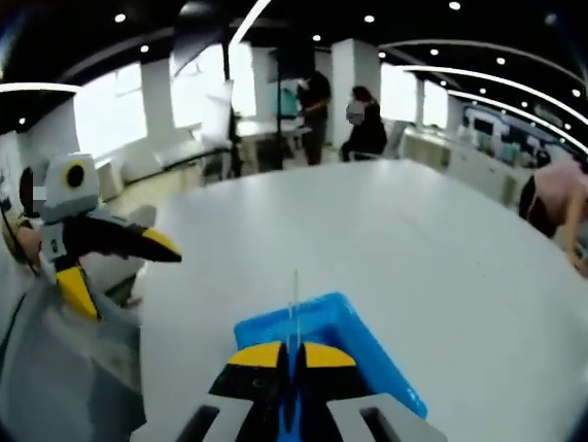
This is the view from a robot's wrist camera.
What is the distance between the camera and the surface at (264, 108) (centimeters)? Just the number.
364.3
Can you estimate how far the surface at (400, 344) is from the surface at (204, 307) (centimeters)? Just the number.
26.8
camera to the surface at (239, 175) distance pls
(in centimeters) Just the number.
96.5
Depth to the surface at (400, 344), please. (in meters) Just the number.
0.215
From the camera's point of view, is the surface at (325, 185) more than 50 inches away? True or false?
false
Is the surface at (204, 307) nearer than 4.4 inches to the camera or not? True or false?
false
